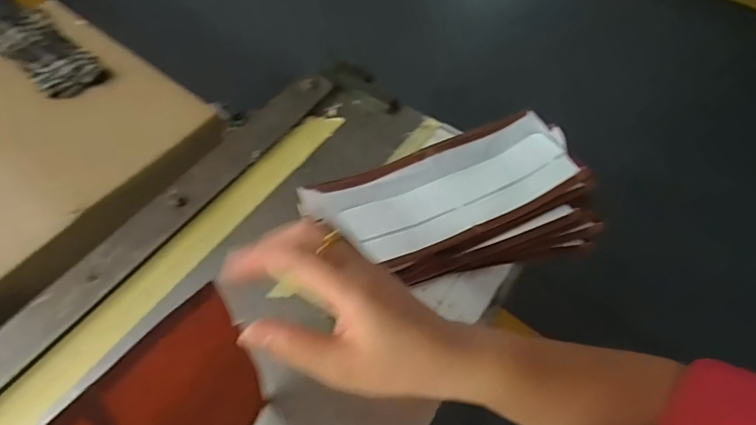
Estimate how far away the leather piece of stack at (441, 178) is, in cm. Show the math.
Endpoints: (300, 215), (556, 129)
Real size ≈ 24.4 cm
Apparent size = √((556 - 300)² + (215 - 129)²) = 270 px
Focal length ≈ 480 px
Depth = focal length · real size / apparent size = 480 · 24.4 / 270 = 43.4 cm
